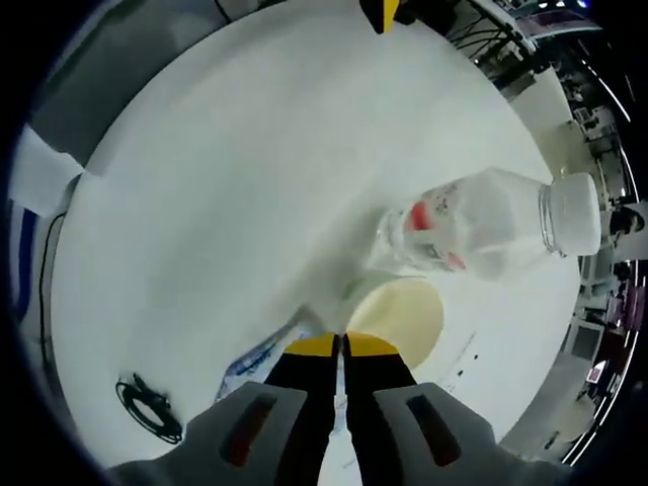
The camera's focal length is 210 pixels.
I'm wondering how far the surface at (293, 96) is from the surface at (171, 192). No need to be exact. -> 16 centimeters
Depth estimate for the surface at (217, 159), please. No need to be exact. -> 17 centimeters
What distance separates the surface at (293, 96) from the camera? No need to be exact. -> 19 centimeters
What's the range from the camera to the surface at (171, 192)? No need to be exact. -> 16 centimeters
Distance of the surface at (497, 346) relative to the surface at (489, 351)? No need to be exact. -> 2 centimeters
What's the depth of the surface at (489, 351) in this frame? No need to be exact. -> 23 centimeters
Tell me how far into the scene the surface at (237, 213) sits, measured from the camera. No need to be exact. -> 18 centimeters
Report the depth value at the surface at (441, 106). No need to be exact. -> 23 centimeters
